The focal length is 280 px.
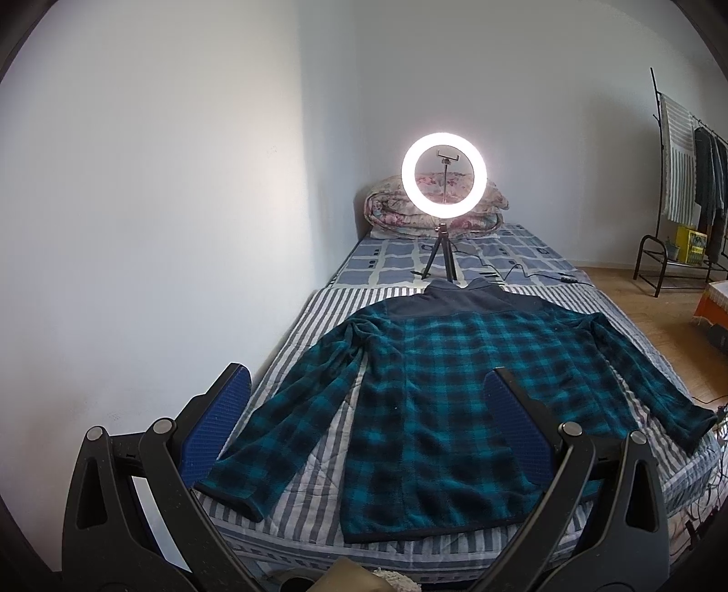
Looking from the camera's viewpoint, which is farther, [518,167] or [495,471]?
[518,167]

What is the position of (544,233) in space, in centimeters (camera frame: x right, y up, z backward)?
(139.8, 41.5, -175.8)

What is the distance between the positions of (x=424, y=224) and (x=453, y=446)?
122.3cm

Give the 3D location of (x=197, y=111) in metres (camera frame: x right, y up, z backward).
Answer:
(-0.291, 0.308, -0.345)

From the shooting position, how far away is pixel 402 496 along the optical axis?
265 mm

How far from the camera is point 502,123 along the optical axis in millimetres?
1518

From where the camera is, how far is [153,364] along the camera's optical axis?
0.29m

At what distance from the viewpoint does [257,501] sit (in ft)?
0.85

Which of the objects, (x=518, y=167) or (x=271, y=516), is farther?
(x=518, y=167)

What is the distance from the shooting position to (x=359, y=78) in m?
1.58

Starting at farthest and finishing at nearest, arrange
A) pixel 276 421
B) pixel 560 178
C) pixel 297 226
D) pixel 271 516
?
1. pixel 560 178
2. pixel 297 226
3. pixel 276 421
4. pixel 271 516

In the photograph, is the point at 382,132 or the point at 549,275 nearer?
the point at 549,275

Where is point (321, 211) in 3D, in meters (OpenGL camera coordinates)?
(-0.151, 0.281, -0.982)

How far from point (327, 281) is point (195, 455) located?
0.97 m

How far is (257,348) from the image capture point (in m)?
0.56

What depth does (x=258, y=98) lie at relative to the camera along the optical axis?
523 mm

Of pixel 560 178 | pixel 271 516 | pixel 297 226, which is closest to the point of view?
pixel 271 516

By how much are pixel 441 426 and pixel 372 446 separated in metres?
0.11

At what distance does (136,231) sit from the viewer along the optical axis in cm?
26.9

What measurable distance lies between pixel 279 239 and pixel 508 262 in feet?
3.00

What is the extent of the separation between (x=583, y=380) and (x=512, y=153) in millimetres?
1771

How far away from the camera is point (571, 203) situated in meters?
1.61

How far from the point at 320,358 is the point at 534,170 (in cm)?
197.4
